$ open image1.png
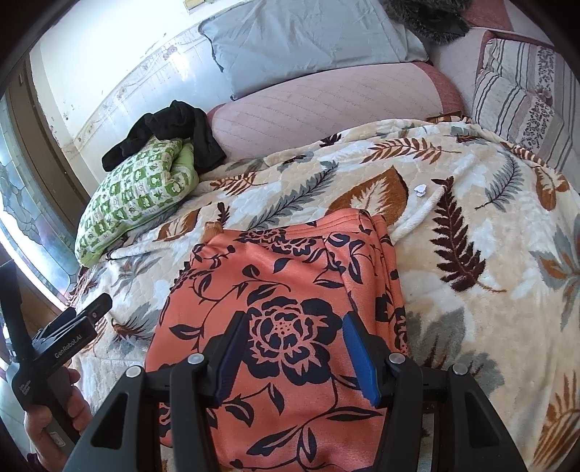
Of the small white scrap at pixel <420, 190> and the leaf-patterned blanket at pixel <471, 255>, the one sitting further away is the small white scrap.
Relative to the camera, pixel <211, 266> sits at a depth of 26.2 cm.
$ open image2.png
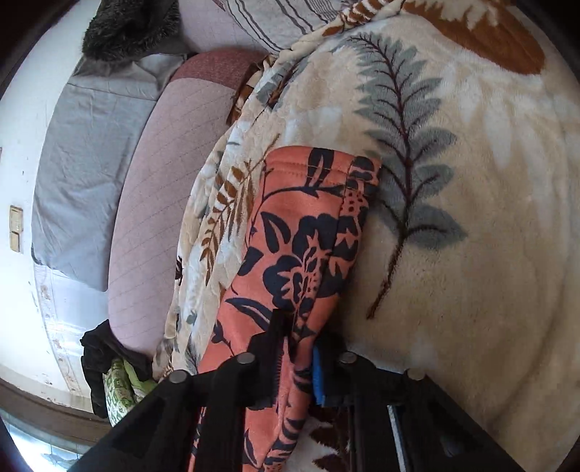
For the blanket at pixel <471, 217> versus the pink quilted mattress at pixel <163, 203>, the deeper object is the pink quilted mattress.
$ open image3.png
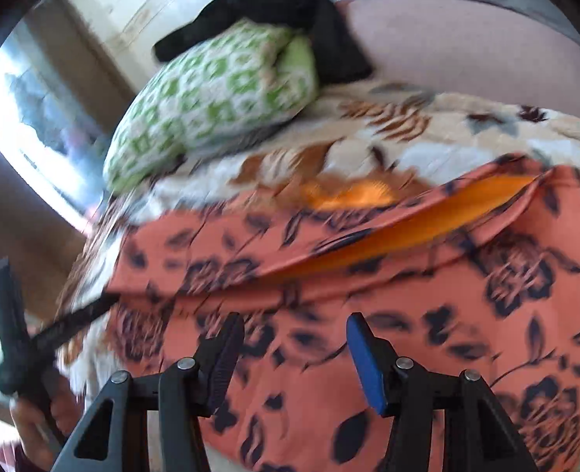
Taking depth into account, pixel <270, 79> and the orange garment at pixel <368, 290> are 29.2 cm apart.
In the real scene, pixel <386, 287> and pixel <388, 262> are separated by 1.7 cm, point to point.
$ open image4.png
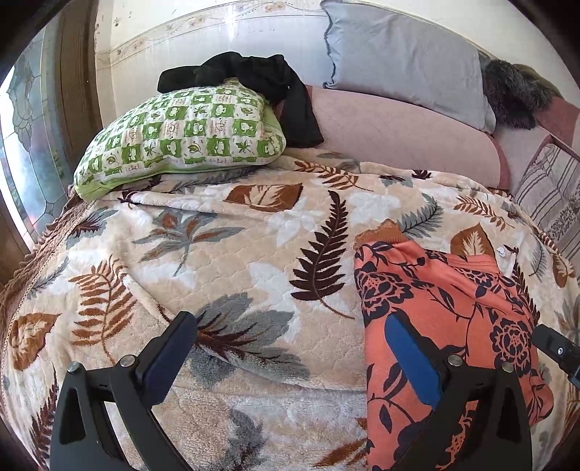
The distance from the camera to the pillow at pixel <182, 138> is 34.7 cm.
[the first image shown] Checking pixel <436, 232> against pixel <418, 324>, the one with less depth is pixel <418, 324>.
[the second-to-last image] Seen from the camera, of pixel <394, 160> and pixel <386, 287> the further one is pixel <394, 160>.
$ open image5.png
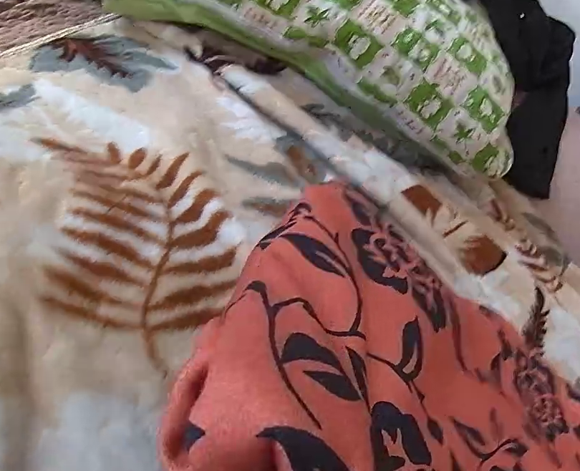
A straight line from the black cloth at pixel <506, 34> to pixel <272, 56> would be 33.5 cm long.
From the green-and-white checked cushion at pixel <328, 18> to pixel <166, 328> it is 34.7 cm.
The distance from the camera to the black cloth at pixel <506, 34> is 52.3 cm.
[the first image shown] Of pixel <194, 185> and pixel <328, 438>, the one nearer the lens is pixel <328, 438>.
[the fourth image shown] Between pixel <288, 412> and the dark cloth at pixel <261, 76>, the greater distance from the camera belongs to the dark cloth at pixel <261, 76>.
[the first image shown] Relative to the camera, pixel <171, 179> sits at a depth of 46.4 cm.
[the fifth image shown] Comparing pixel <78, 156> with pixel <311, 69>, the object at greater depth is pixel <311, 69>.
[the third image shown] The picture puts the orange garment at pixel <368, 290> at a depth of 14.3 cm.
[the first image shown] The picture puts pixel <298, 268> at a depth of 19.7 cm.
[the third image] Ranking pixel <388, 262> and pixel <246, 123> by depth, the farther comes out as pixel <246, 123>.
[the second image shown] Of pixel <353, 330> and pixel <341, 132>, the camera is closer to pixel <353, 330>.
